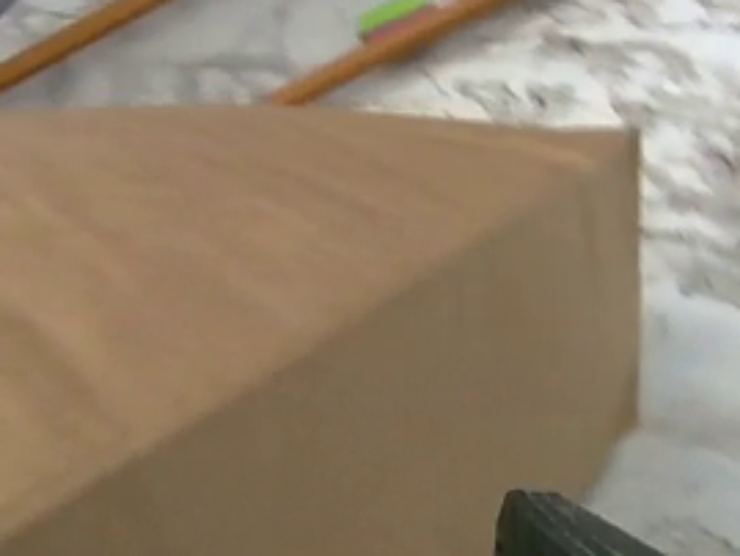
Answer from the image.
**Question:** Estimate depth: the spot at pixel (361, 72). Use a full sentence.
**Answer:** Seen from the camera, the spot at pixel (361, 72) lies at a depth of 618 millimetres.

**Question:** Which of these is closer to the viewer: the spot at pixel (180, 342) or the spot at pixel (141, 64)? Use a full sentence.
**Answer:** Between the spot at pixel (180, 342) and the spot at pixel (141, 64), the one that comes first in depth is the spot at pixel (180, 342).

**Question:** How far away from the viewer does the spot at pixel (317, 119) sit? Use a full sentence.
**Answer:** The spot at pixel (317, 119) sits 342 millimetres from the camera.

